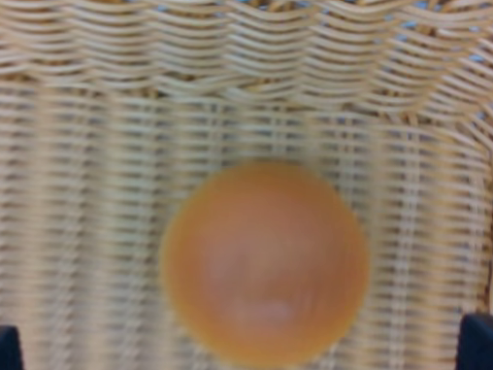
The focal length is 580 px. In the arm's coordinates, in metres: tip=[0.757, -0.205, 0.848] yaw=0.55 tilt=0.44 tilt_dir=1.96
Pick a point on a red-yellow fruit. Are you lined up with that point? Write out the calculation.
Red-yellow fruit: pixel (264, 262)
Spot straight below the gripper: (219, 308)
Error right in the picture ≈ 0.012 m
Error up in the picture ≈ 0.015 m
Picture right, in the arm's axes = (cos(yaw), sin(yaw)) = (cos(0.55), sin(0.55)) = (0.853, 0.523)
Picture up, in the arm's axes = (-sin(yaw), cos(yaw)) = (-0.523, 0.853)
Move = error right × picture right + error up × picture up = 0.012 × (0.853, 0.523) + 0.015 × (-0.523, 0.853) = (0.002, 0.019) m
New position = tip + move = (0.757, -0.205) + (0.002, 0.019) = (0.759, -0.186) m
Distance to move = √(0.002² + 0.019²) = 0.019 m
Lined up (within 0.02 m)? 0.019 < 0.02, so yes
